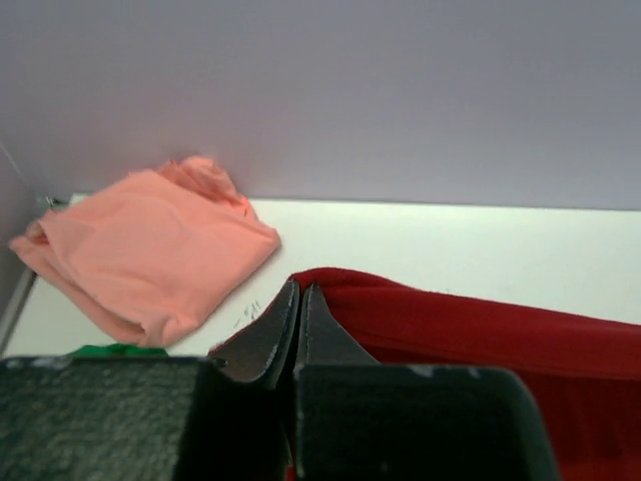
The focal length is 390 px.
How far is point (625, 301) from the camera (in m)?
0.511
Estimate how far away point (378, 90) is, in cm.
43.0
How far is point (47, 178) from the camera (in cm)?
50.9
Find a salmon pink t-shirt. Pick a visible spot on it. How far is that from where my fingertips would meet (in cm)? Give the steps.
Where the fingertips would meet: pixel (303, 289), depth ≈ 14.9 cm
Salmon pink t-shirt: pixel (140, 246), depth ≈ 43.1 cm
Ahead = object depth − fingertip depth = 43.1 − 14.9 = 28.2 cm
Right of the fingertips ≈ -19.1 cm
Down from the fingertips ≈ -1.4 cm
Straight-line distance = √(ahead² + right² + down²) = √(28.2² + (-19.1)² + (-1.4)²) = 34.1 cm
